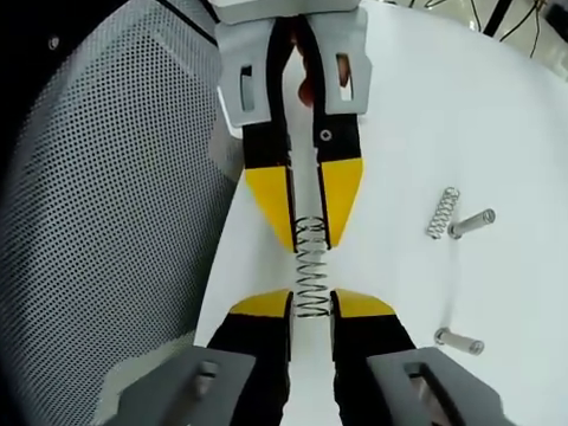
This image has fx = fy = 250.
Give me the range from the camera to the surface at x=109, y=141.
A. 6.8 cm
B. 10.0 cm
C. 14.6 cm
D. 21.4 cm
C.
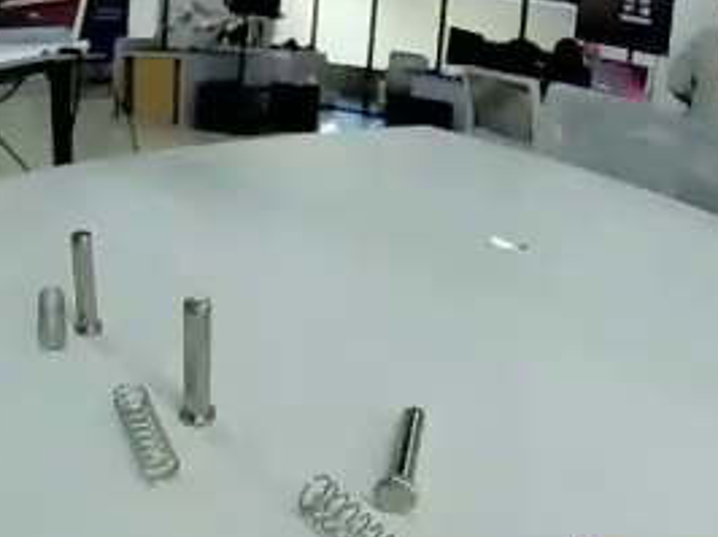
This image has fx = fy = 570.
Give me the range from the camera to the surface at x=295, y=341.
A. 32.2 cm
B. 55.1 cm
A.
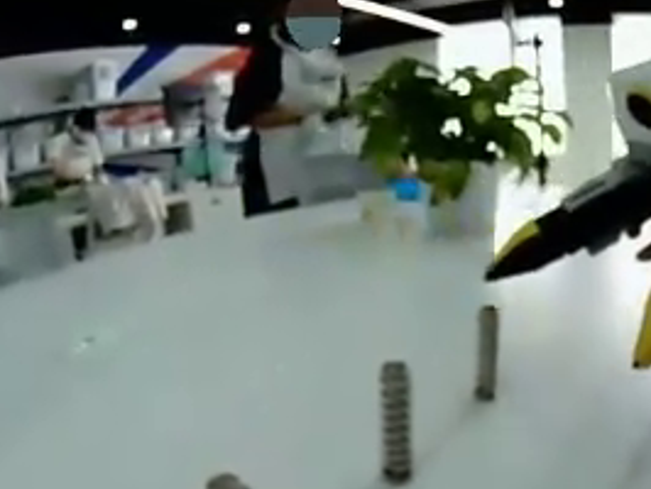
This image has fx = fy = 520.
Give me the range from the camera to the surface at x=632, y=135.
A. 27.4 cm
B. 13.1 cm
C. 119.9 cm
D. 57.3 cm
A.
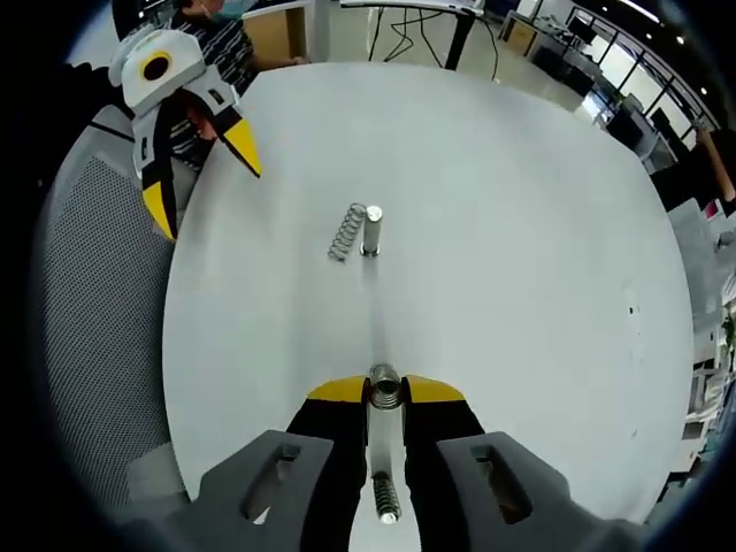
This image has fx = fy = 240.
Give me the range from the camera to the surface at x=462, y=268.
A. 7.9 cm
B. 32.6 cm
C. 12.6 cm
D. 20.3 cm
D.
